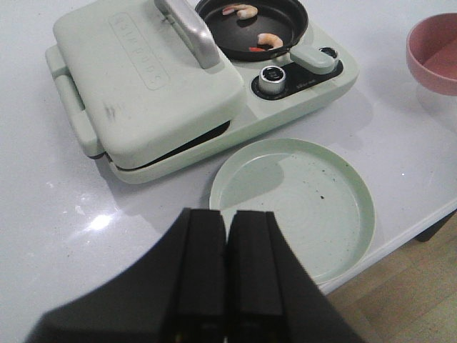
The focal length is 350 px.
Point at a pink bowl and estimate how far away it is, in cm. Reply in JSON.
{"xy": [432, 39], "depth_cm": 54.7}
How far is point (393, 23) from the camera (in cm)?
63.1
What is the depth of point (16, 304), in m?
0.350
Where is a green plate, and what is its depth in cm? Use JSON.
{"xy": [318, 196], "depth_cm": 41.9}
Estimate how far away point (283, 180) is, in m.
0.432
